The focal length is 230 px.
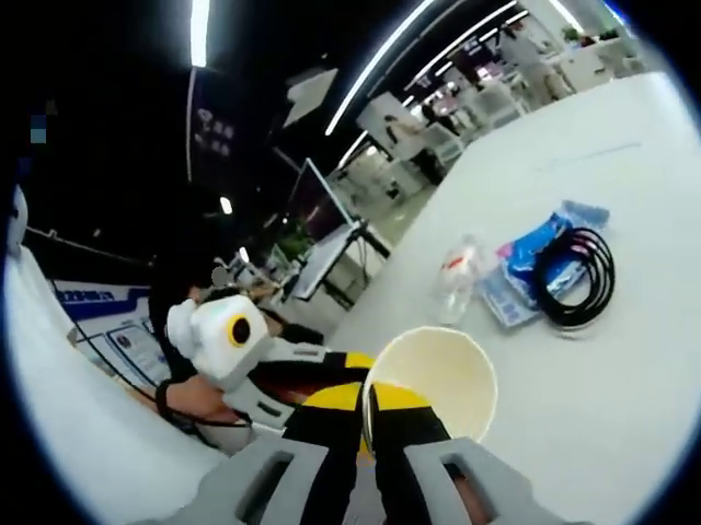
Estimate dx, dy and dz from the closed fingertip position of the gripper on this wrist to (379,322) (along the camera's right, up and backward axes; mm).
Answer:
(27, -50, -364)

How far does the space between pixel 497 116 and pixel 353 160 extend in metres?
3.75

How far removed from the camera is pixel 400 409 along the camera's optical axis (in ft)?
0.25

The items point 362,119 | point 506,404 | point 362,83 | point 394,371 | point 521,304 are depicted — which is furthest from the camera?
point 362,119

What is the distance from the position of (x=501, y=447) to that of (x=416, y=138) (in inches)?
128.97

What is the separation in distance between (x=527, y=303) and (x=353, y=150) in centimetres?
551.6

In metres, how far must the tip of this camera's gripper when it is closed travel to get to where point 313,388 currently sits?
0.12

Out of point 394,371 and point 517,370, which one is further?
point 517,370

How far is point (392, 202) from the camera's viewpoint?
4.74 metres

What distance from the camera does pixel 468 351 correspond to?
11.6 cm

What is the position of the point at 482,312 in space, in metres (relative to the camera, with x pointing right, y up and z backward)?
(0.168, -0.054, -0.288)

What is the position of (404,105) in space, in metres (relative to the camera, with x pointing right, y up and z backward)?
(0.888, 3.475, -3.819)

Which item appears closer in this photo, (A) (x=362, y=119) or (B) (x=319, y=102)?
(B) (x=319, y=102)

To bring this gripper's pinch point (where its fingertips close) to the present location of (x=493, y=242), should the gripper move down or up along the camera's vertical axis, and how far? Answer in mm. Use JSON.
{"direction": "up", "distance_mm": 111}

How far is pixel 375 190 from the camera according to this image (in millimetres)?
4963

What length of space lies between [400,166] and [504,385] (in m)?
4.20

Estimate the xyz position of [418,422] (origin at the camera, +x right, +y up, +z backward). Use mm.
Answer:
(20, -52, -66)

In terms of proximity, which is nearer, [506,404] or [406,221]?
[506,404]

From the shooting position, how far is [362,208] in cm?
523.8

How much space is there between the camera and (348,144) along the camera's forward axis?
4886 millimetres

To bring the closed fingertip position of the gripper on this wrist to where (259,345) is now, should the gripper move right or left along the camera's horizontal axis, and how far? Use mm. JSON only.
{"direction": "left", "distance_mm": 105}

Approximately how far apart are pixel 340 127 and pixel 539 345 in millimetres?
5728

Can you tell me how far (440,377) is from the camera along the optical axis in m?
0.12

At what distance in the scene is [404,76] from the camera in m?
3.29

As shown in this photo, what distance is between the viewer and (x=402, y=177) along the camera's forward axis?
3960 millimetres

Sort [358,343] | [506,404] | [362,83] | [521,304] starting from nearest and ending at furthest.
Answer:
1. [506,404]
2. [521,304]
3. [358,343]
4. [362,83]

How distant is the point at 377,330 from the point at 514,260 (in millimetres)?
307
